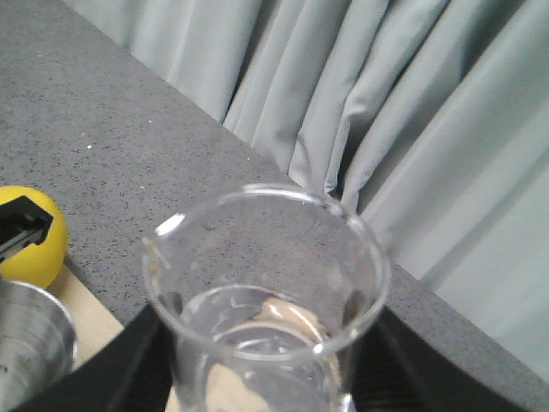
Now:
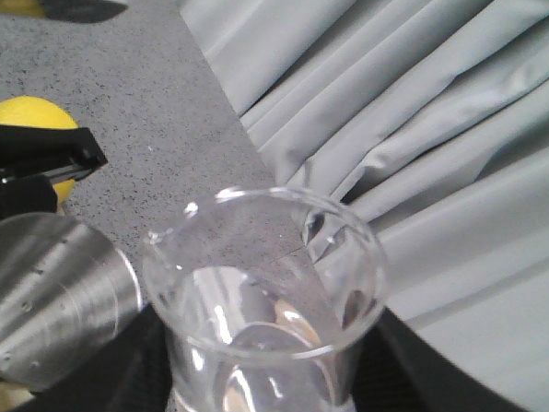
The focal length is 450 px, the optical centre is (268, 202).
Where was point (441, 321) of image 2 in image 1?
[489, 230]
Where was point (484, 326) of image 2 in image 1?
[533, 218]
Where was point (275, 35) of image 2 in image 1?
[218, 33]
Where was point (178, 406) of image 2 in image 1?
moved
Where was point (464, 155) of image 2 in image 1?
[435, 62]
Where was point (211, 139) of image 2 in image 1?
[199, 154]
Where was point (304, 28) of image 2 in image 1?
[240, 14]
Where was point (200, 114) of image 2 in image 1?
[181, 137]
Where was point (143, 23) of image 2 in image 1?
[98, 79]
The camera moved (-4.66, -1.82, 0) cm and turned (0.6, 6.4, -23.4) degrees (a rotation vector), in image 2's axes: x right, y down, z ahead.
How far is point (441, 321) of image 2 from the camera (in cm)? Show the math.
Same point in image 1: (489, 230)
Lens distortion: small
Corrected for the turn = (489, 230) rotated by (-0.6, -6.4, 23.4) degrees = (403, 305)
Shift in x = 403 − 441 = -38 px
Pixels from centre = 403 − 268 = 135 px
Depth = (focal length × move right − pixels from centre × move ahead) ÷ shift = (450 × (-4.66) − 135 × 0) ÷ (-38) = (-2097 − 0) ÷ (-38) = -2097 ÷ (-38) = 55.2 cm
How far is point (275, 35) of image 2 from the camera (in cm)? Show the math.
Same point in image 1: (218, 33)
Lens distortion: small
Corrected for the turn = (218, 33) rotated by (-0.6, -6.4, 23.4) degrees = (239, 20)
Shift in x = 239 − 275 = -36 px
Pixels from centre = 239 − 268 = -29 px
Depth = (focal length × move right − pixels from centre × move ahead) ÷ shift = (450 × (-4.66) − (-29) × 0) ÷ (-36) = (-2097 − 0) ÷ (-36) = -2097 ÷ (-36) = 58.2 cm
